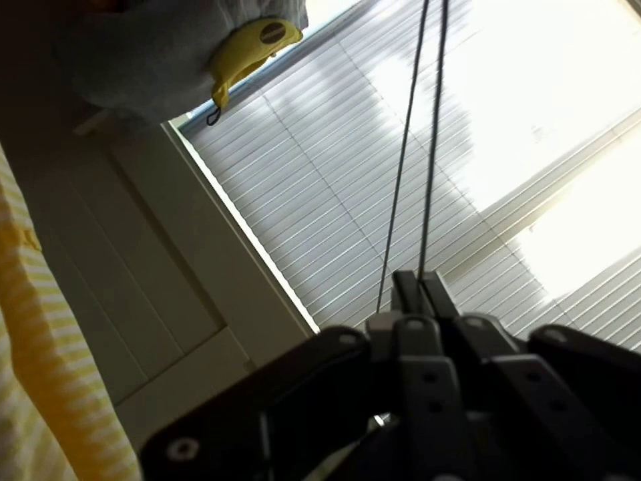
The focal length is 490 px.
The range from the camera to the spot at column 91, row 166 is 96.8 cm.
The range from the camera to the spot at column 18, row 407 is 16.8 cm.
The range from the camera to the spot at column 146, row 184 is 95.9 cm.
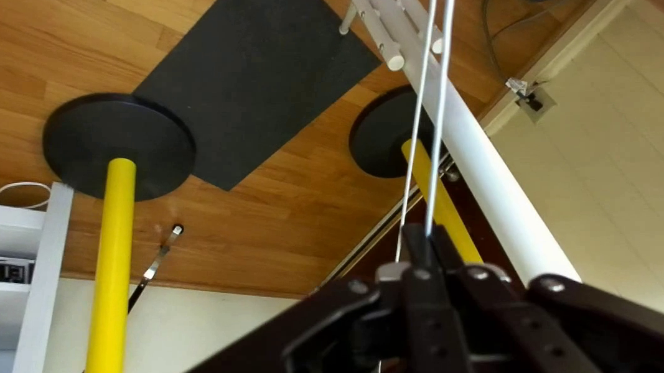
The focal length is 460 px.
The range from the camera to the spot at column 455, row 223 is 116.9 cm.
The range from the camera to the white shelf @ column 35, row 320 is 101.4 cm.
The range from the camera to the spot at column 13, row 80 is 102.6 cm.
